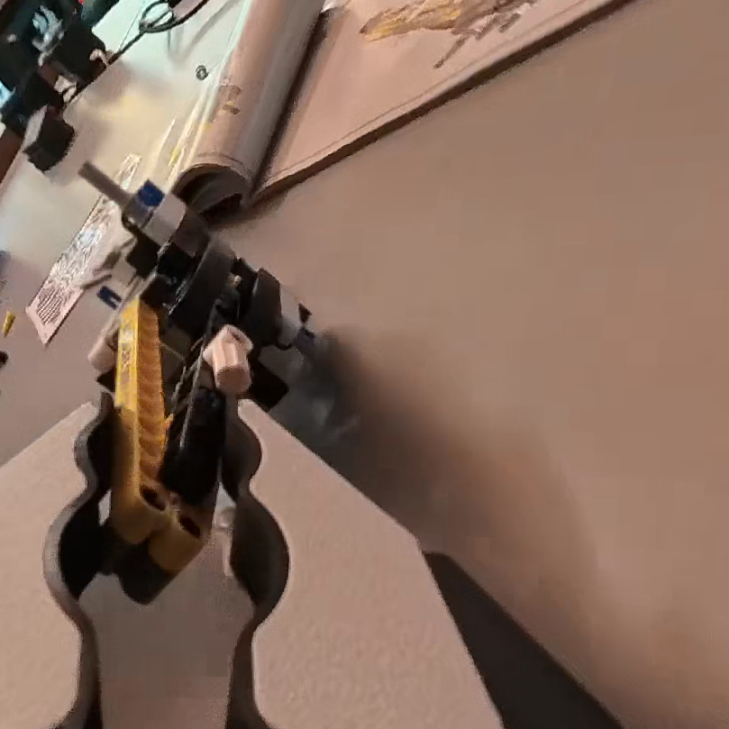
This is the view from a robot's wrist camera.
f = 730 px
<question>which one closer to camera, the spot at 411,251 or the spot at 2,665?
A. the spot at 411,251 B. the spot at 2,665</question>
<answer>B</answer>
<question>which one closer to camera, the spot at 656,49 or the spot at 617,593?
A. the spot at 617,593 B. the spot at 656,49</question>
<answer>A</answer>
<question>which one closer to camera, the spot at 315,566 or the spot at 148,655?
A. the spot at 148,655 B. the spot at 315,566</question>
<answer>B</answer>
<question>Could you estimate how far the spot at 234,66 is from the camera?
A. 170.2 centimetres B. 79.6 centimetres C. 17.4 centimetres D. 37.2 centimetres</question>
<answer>D</answer>
